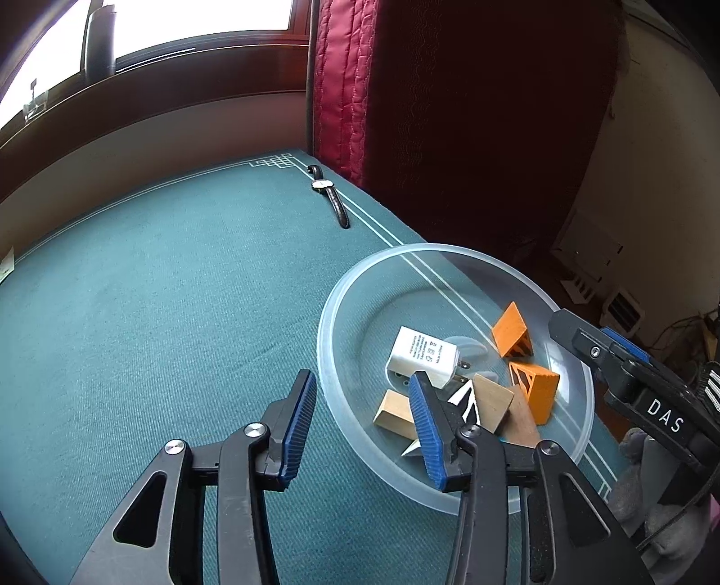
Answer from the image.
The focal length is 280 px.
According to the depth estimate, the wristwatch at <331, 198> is 32.4 centimeters from the camera.
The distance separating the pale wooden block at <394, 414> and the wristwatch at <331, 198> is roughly 26.8 centimeters.
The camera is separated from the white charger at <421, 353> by 18.0 centimeters.
